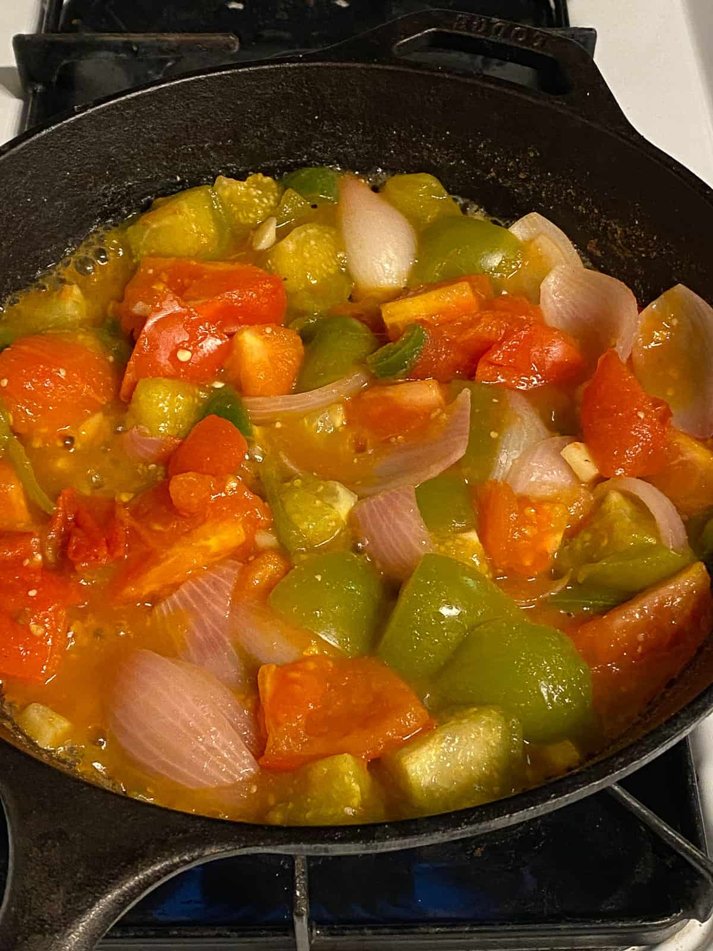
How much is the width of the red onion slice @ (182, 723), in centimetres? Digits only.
3.8
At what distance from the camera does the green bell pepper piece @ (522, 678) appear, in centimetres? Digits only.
46.9
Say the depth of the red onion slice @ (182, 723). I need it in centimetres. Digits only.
46.4
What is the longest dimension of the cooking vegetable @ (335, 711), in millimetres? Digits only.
53
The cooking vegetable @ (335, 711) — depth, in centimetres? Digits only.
47.1
